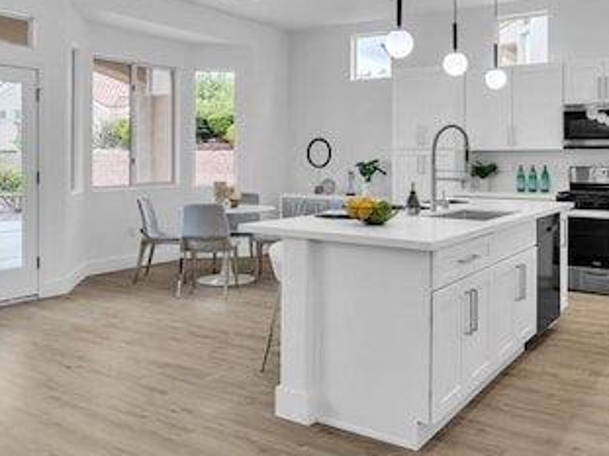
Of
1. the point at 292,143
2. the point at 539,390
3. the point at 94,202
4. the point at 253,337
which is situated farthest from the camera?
the point at 292,143

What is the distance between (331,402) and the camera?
2.90 m

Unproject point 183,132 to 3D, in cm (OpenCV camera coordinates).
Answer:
(-147, -119, 780)

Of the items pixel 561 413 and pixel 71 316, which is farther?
pixel 71 316

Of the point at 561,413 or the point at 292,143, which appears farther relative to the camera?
the point at 292,143

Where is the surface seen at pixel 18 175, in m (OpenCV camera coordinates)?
(-2.39, -0.46, 5.51)

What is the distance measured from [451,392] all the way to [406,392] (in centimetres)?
25

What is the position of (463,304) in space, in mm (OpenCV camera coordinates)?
(734, 347, 2864)

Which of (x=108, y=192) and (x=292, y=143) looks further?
(x=292, y=143)

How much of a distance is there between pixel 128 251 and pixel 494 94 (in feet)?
14.5

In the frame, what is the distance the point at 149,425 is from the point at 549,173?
484 cm

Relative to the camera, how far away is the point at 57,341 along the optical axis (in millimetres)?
4404

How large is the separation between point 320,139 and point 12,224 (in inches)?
155

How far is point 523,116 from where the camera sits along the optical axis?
6.08m

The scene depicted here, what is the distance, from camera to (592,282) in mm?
5573

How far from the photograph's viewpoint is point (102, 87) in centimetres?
710

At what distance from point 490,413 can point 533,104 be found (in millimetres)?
3942

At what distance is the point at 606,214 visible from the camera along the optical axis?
5.45 meters

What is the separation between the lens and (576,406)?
306 cm

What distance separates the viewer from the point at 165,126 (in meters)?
7.73

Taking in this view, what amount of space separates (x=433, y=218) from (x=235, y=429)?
1481 mm

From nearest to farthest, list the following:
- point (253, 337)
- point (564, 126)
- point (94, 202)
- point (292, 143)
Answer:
point (253, 337) < point (564, 126) < point (94, 202) < point (292, 143)

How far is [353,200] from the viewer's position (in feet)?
9.90
